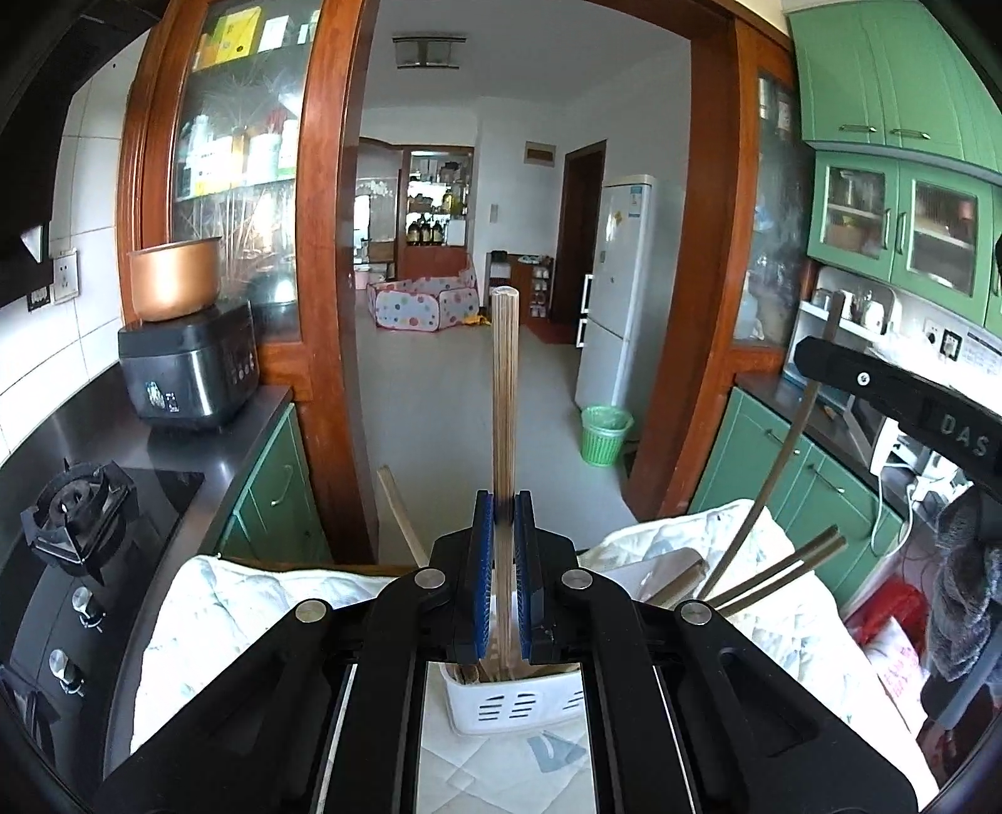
Q: How long is the green bin seen at x=605, y=436, measured along its longest visible side?
a. 211 millimeters
b. 318 millimeters
c. 723 millimeters
d. 479 millimeters
A: b
Q: I need the width of the green bin seen at x=605, y=436.
a. 225 millimeters
b. 150 millimeters
A: a
Q: Which is closest to the camera between the white slotted basket seen at x=514, y=708 and the black rice cooker seen at x=188, y=370?
a. the black rice cooker
b. the white slotted basket
A: b
Q: Seen from the camera, which is farther off, the green bin seen at x=605, y=436 or the white quilted cloth seen at x=238, y=602?
a. the green bin
b. the white quilted cloth
A: a
